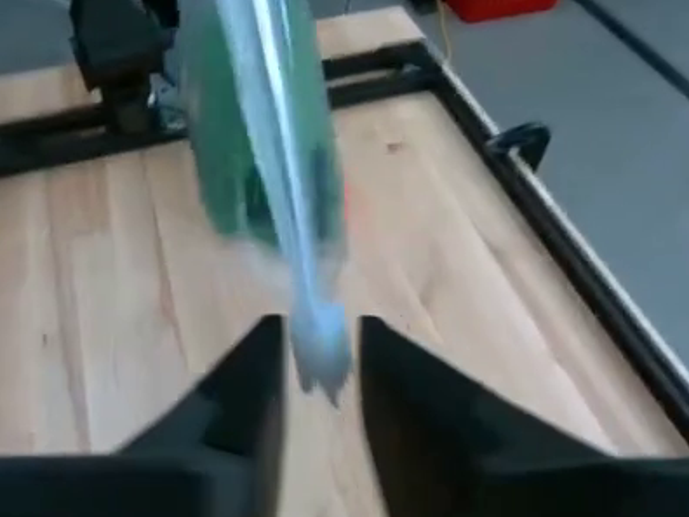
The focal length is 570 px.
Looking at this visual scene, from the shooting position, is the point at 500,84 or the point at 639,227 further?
the point at 500,84

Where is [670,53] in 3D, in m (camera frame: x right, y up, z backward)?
(1.223, 0.780, -2.273)

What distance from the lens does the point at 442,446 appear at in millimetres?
65

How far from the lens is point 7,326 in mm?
469

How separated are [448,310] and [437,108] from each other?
0.925 feet

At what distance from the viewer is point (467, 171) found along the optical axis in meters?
0.630

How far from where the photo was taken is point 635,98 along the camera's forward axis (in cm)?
208.8

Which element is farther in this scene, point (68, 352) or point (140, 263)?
point (140, 263)

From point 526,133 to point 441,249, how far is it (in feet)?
0.562

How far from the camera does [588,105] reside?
6.717 ft

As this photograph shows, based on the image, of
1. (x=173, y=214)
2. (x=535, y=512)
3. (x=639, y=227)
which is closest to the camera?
(x=535, y=512)

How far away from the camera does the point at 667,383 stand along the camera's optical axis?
0.492 meters

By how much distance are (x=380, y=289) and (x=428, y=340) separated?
6.4 centimetres

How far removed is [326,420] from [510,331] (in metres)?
0.184

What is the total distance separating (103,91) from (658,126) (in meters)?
1.956

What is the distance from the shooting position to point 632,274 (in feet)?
5.297

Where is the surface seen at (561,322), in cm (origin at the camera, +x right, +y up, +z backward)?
(18.9, -5.7, -52.9)

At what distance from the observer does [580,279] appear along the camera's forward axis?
0.545 metres

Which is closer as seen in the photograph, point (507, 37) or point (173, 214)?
point (173, 214)

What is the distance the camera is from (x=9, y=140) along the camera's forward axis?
1.851ft

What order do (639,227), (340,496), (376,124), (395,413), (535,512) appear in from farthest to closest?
(639,227) → (376,124) → (340,496) → (395,413) → (535,512)

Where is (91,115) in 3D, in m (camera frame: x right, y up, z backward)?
(-0.291, 0.164, -0.610)

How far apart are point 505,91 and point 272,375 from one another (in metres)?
2.136
